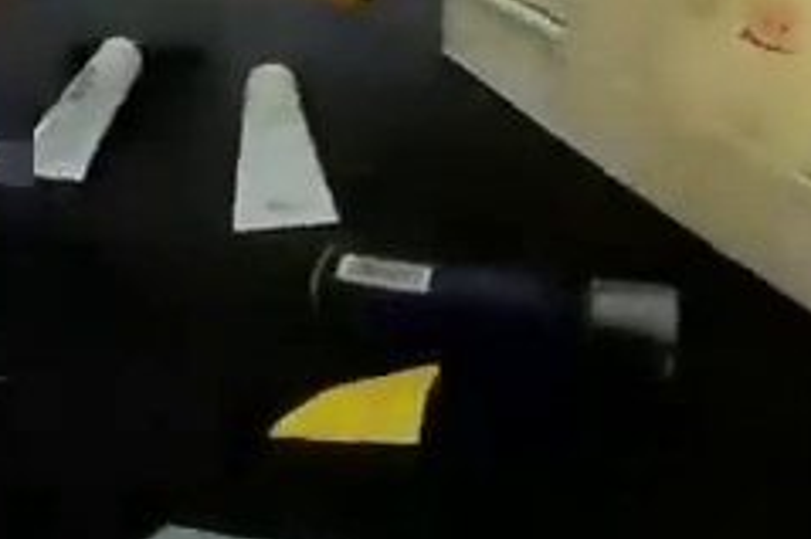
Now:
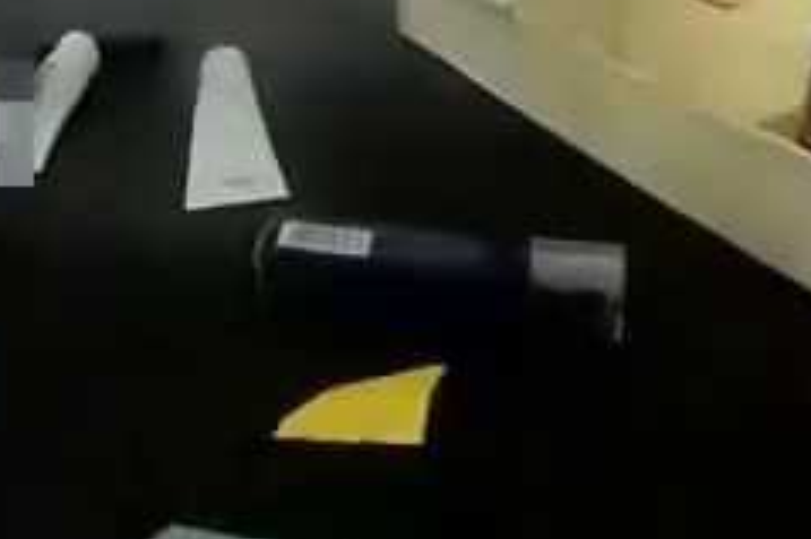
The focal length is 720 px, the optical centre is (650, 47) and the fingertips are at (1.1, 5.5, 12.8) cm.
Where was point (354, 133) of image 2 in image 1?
[399, 157]
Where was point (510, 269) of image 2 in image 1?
[568, 310]
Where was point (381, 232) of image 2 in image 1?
[439, 268]
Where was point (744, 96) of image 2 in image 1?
[790, 143]
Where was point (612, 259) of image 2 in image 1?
[666, 302]
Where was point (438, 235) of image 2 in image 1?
[495, 273]
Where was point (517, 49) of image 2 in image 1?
[562, 79]
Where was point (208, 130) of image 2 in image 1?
[256, 150]
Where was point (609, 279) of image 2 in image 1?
[663, 322]
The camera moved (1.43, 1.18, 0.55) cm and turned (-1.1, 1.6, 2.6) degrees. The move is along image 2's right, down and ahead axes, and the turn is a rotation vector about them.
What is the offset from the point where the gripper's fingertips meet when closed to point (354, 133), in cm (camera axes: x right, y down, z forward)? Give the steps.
In image 1: (399, 157)
Lens distortion: too large to triangulate
Depth by eye ≈ 32.4 cm
Right of the camera ≈ -14.2 cm
Down from the camera ≈ 4.1 cm
From the fingertips = (right, down, depth) - fingertips = (-14.2, 4.1, 32.4) - (1.1, 5.5, 12.8) = (-15.3, -1.4, 19.6) cm
Between the fingers? no
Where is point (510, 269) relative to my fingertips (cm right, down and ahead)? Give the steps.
In image 1: (568, 310)
Lens distortion: small
Corrected for the turn = (568, 310) rotated by (1.1, -1.6, -2.6) degrees = (560, 299)
Disparity in x = 560 - 510 = 50 px
Pixels from centre = 560 - 650 = -90 px
Depth = (focal length · move right - pixels from centre · move ahead) / disparity = (720 · 1.43 - (-90) · 0.55) / 50 = (1029.6 - (-49.5)) / 50 = 1079.1 / 50 = 21.6 cm
Right of the camera ≈ -4.4 cm
Down from the camera ≈ 7.0 cm
From the fingertips = (right, down, depth) - fingertips = (-4.4, 7.0, 21.6) - (1.1, 5.5, 12.8) = (-5.5, 1.5, 8.8) cm
Between the fingers? no
